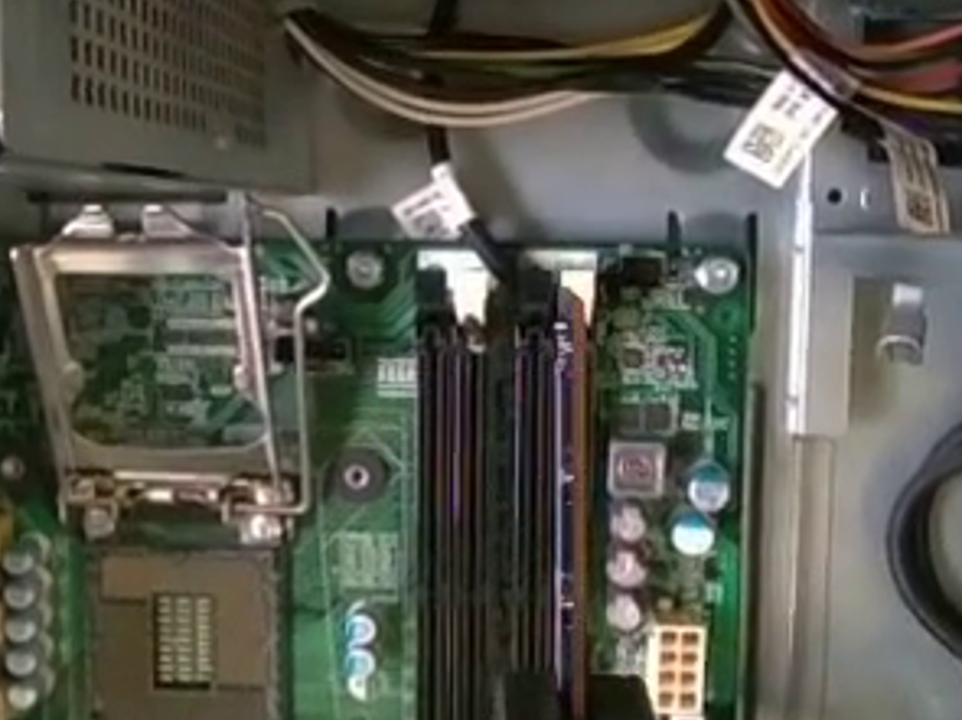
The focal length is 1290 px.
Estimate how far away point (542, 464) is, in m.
0.262
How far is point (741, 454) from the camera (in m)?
0.265
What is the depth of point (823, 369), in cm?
26.6
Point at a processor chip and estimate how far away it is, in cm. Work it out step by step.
Pixel: (180, 623)
Endpoints: (92, 643), (278, 643)
Span in the image = 278 − 92 = 186 px
True span ≈ 4.0 cm
Depth = focal length × true span ÷ span in the image = 1290 × 4.0 ÷ 186 = 27.7 cm
